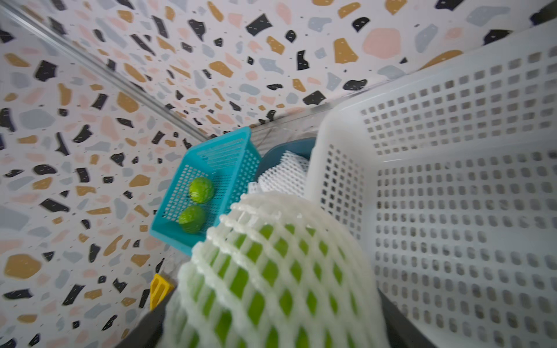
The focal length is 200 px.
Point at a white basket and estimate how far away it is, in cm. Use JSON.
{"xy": [434, 163], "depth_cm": 24.6}
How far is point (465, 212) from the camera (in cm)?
20.8
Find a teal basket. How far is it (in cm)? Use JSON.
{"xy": [225, 158], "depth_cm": 56.5}
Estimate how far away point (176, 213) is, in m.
0.600
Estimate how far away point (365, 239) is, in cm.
25.7
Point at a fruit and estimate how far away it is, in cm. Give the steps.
Pixel: (202, 189)
Endpoints: (201, 177), (201, 203)
Span in the image = 203 - 177 = 26 px
Real span: about 7.1 cm
Depth = focal length * real span / span in the image = 200 * 7.1 / 26 = 54.6 cm
